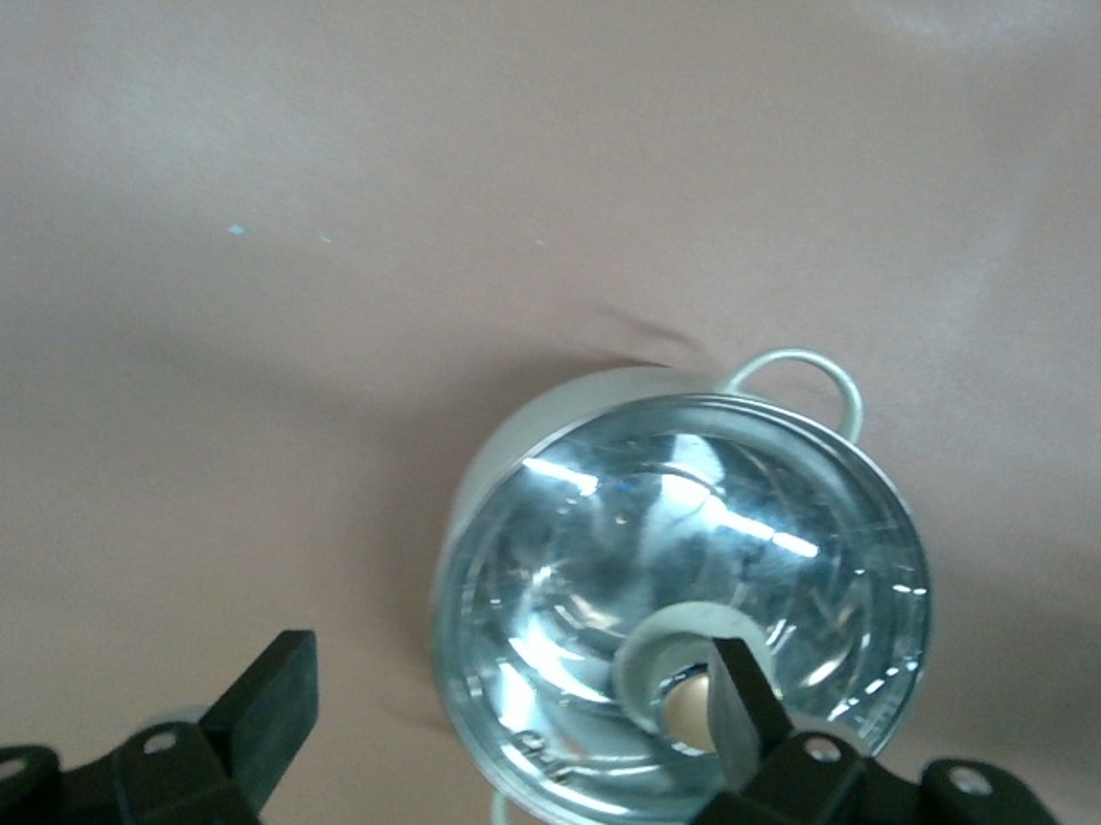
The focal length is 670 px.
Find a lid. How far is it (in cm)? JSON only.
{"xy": [725, 502], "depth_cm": 39.4}
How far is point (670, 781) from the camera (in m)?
0.364
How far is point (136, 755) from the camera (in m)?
0.100
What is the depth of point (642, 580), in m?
0.400
